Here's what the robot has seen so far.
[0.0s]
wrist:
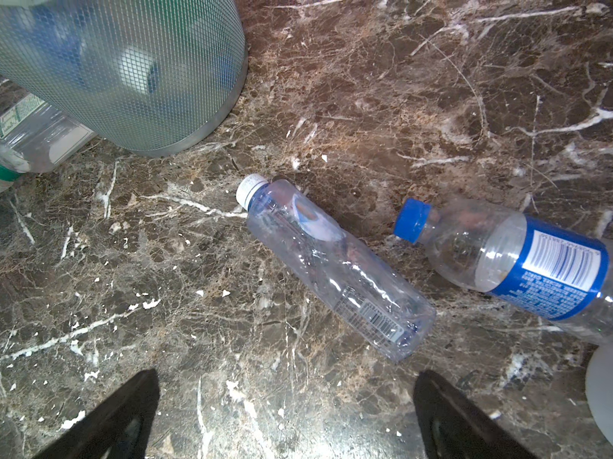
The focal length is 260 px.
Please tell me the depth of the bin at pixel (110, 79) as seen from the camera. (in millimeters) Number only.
193
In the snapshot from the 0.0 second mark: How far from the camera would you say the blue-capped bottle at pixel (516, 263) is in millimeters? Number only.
171
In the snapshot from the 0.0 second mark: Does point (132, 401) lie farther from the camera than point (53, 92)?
No.
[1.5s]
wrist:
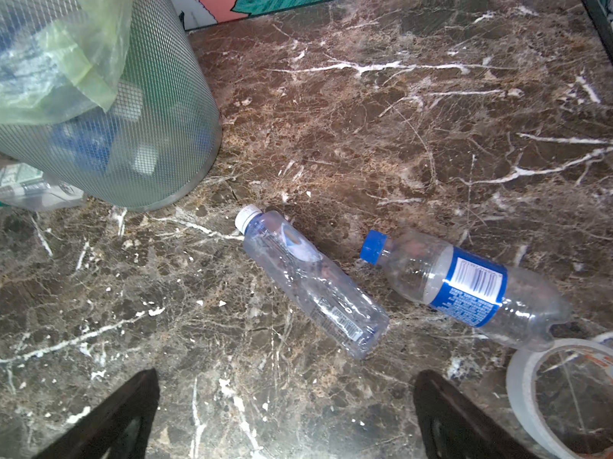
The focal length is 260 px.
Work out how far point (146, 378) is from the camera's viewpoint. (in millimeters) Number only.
81
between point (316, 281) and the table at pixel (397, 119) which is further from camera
table at pixel (397, 119)
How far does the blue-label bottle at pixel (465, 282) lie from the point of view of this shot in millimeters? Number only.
222
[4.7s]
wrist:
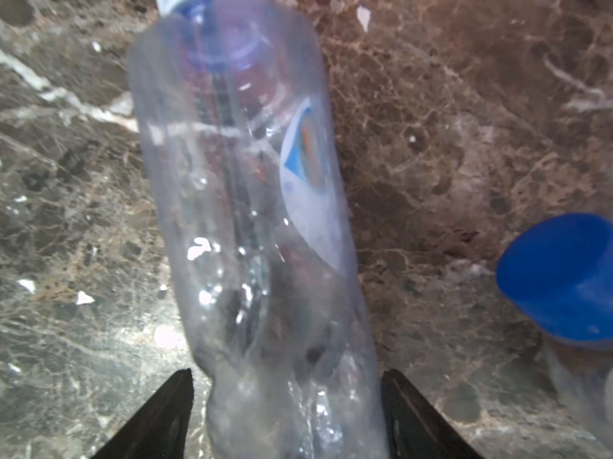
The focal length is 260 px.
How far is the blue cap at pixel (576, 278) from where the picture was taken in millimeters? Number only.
69
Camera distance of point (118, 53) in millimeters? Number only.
103
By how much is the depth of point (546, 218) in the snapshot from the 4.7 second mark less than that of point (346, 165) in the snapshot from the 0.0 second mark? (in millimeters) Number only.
154
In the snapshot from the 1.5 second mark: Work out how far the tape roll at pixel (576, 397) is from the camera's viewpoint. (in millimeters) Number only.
239
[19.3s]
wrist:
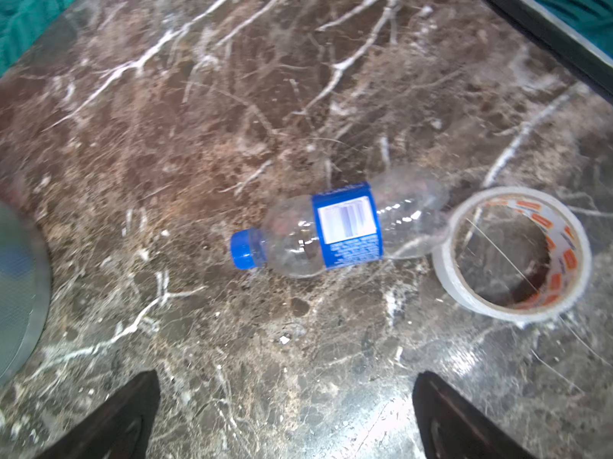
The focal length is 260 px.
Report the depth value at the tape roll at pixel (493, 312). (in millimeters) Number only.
191
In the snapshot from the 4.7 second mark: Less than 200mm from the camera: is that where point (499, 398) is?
Yes.
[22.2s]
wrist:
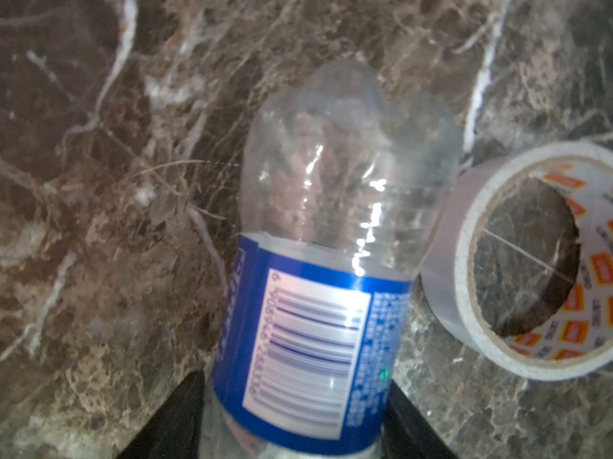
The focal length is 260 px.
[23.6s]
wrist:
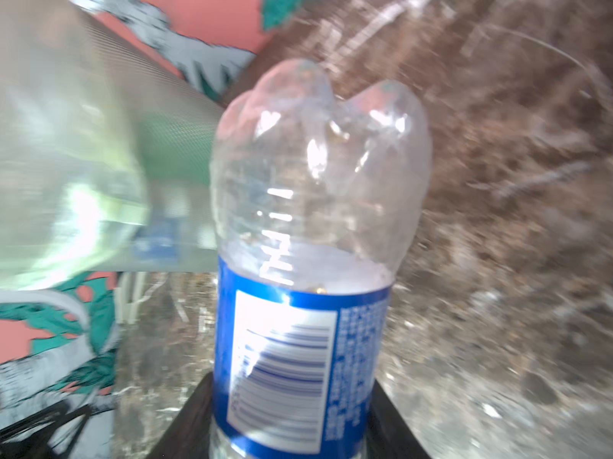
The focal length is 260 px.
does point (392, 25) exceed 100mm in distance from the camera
Yes.
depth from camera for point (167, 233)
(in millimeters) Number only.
256
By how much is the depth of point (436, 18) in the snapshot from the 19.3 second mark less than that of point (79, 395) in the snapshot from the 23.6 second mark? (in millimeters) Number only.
325
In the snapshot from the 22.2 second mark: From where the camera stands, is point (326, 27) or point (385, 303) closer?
point (385, 303)
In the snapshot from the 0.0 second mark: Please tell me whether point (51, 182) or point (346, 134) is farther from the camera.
point (51, 182)
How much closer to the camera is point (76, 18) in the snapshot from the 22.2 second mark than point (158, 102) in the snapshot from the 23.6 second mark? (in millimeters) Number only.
118
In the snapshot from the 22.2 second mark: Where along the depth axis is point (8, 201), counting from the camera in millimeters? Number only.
101
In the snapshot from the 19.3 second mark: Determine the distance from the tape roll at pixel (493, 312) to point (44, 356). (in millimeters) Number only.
426
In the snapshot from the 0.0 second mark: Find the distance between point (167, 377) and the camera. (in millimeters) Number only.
238
